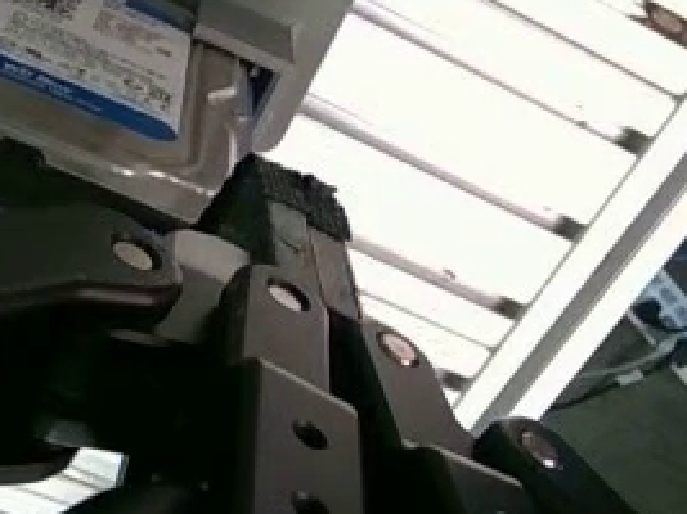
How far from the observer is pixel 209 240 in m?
0.14

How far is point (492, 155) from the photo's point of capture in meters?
0.38

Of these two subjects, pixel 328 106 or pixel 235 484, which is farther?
pixel 328 106

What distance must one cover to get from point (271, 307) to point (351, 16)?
0.24m

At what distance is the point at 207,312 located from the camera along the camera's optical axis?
0.404 feet

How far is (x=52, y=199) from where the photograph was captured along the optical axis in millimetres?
206

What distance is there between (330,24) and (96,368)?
0.830ft

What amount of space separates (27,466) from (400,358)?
1.98 inches

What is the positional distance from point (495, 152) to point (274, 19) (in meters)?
0.10

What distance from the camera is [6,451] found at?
104 mm

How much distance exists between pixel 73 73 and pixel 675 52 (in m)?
0.22

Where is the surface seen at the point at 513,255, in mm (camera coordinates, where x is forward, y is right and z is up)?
(403, 64, 0)

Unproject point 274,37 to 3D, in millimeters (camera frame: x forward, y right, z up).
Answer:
(325, -23, 70)

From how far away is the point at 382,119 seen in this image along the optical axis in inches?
14.57

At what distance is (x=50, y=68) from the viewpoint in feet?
0.79

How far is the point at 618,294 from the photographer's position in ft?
1.35

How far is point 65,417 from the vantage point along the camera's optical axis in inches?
4.24

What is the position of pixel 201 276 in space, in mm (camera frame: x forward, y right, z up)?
(131, -18, -3)

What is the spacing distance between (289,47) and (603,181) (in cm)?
13.5
